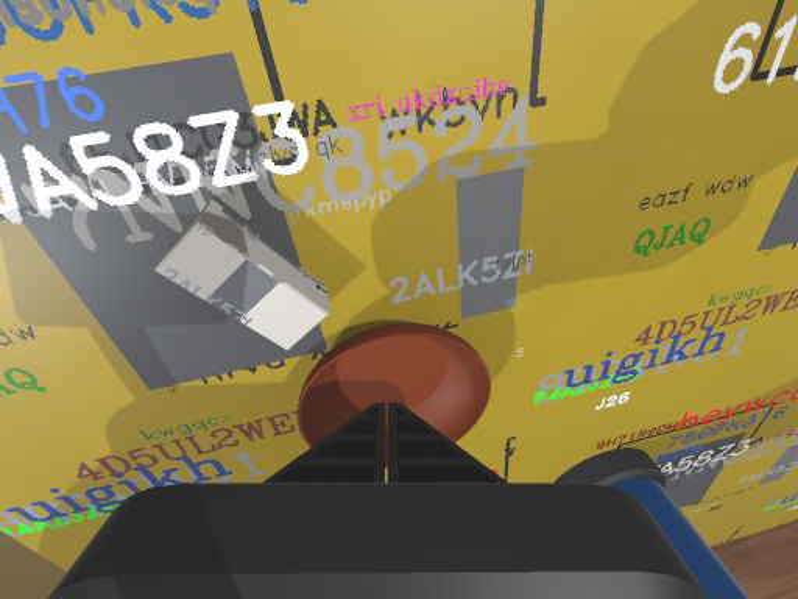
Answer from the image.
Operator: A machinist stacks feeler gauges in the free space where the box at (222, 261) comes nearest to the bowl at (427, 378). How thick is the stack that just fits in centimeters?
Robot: 1.4 centimetres.
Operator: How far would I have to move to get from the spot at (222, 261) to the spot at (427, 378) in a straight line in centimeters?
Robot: 11.5 centimetres.
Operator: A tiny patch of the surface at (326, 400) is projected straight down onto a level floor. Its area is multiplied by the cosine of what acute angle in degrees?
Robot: 33°.
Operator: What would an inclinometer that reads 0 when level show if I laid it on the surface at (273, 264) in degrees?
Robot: 89°.
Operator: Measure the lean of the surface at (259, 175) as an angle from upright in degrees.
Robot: 90°.
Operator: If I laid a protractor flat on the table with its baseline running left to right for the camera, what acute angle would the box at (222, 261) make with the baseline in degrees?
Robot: 49°.
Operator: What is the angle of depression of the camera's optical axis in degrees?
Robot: 54°.
